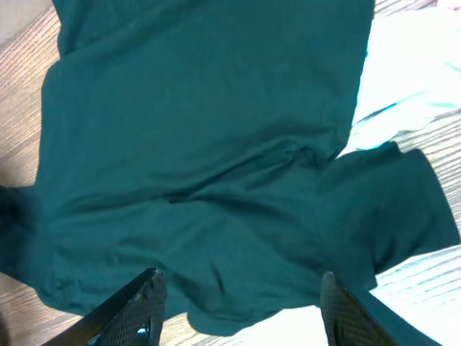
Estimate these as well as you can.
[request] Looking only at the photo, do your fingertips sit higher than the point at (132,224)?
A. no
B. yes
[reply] A. no
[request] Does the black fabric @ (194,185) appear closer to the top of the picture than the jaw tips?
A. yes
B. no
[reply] A. yes
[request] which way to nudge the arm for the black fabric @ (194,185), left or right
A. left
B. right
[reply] A. left
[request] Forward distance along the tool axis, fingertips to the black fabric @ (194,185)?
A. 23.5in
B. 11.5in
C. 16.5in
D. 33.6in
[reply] B. 11.5in
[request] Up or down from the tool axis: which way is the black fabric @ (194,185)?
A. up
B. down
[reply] B. down
